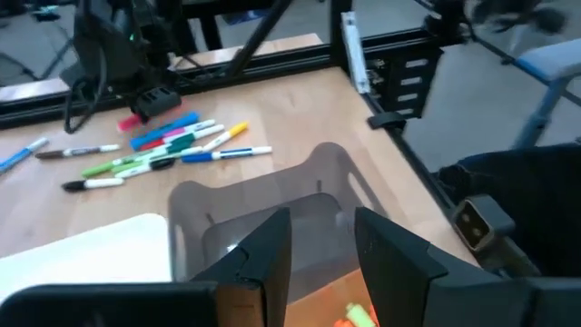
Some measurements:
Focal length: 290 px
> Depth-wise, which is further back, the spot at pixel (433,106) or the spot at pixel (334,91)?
The spot at pixel (433,106)
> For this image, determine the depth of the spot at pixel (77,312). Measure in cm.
About 3.6 cm
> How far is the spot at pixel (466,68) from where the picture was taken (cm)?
About 200.5 cm
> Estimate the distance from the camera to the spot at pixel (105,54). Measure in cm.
About 34.0 cm
